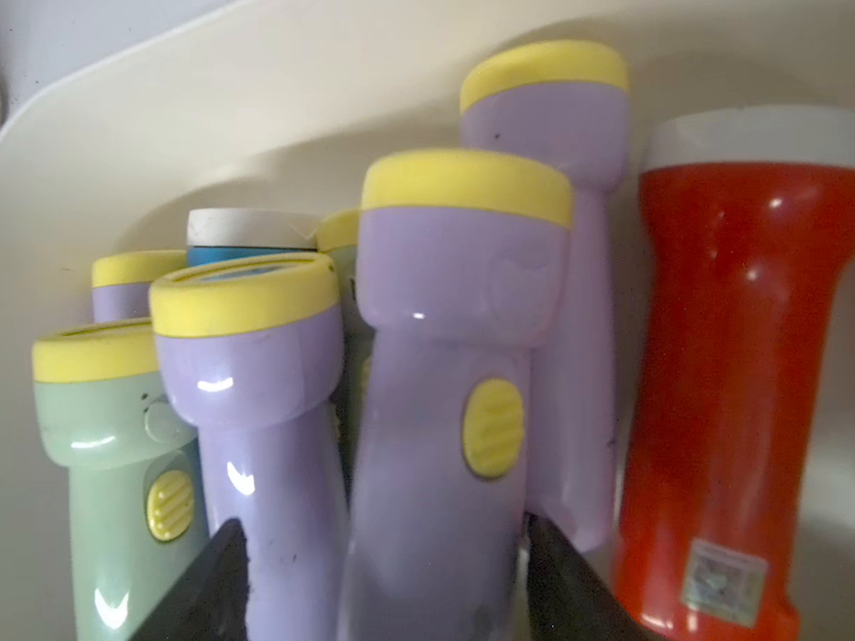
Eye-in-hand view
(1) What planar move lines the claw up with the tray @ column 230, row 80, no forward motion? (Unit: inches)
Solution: Left: 1.9 in, up: 2.9 in
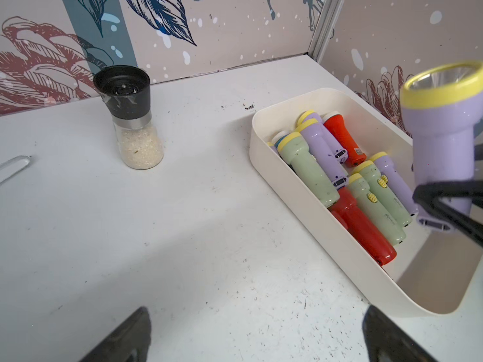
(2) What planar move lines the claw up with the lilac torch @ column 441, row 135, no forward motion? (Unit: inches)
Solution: Right: 5.0 in, up: 2.1 in
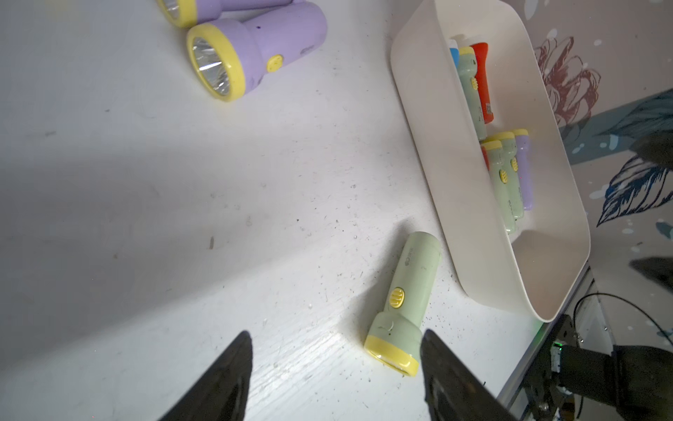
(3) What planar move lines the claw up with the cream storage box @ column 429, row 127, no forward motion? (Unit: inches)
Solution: Right: 4.3 in, up: 1.6 in
